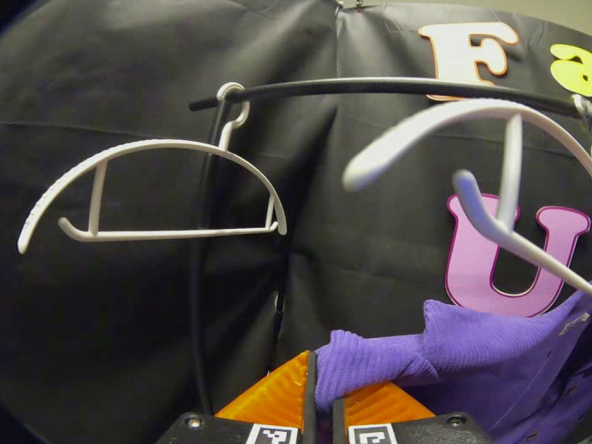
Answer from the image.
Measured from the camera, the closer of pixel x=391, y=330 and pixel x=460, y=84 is pixel x=460, y=84.
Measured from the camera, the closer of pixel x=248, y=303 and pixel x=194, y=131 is pixel x=194, y=131.
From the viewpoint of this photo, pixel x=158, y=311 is 38.6 centimeters away.
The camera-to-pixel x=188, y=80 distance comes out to 34.9 centimeters.
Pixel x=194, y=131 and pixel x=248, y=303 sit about 39.9 centimeters from each other.
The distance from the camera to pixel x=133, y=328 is 35.4 centimeters.
